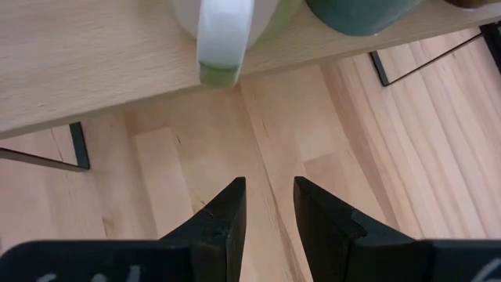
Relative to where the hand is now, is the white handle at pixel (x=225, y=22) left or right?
left
